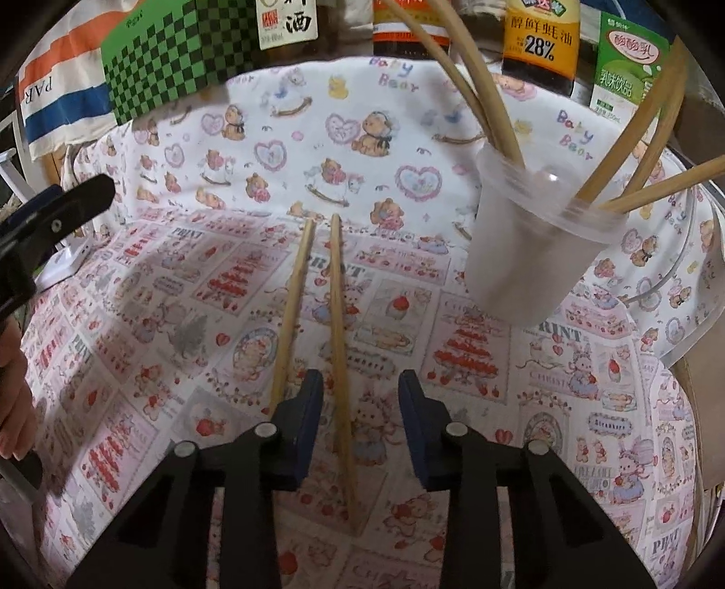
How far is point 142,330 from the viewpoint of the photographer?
0.535 ft

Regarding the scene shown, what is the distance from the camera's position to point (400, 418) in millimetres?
129

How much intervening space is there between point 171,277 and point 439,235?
0.24 metres

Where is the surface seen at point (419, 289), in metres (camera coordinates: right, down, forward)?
(0.041, -0.011, 0.188)

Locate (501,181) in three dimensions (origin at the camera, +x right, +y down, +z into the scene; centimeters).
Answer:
(6.5, -5.7, 10.7)

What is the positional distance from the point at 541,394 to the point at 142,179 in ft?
1.57

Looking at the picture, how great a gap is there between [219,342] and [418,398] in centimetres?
12.8

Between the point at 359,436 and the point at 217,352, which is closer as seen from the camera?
the point at 359,436

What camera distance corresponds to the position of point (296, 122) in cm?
18.0

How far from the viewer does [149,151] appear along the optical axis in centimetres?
22.2

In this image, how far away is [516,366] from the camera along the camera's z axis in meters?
0.15

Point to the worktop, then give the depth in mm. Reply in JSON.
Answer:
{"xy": [158, 317], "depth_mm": 171}

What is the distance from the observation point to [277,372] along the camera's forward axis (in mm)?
145

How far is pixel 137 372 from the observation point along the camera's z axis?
0.14 metres

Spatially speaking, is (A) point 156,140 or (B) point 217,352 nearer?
(B) point 217,352

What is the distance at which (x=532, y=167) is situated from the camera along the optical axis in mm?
150

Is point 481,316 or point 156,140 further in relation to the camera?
point 156,140

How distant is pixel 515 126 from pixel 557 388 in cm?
17.1
